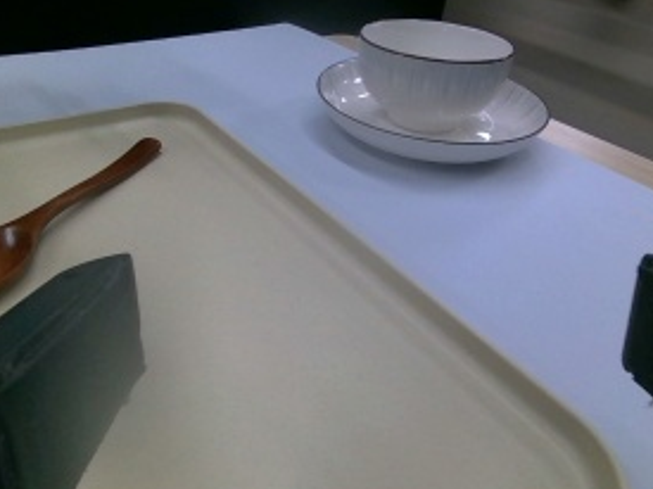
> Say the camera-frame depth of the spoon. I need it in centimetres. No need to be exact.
Approx. 25 cm
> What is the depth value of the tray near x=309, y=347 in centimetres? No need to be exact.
Approx. 22 cm
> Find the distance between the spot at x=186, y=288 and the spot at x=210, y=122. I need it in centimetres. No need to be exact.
Approx. 16 cm
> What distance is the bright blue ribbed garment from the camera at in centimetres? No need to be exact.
Bright blue ribbed garment not found
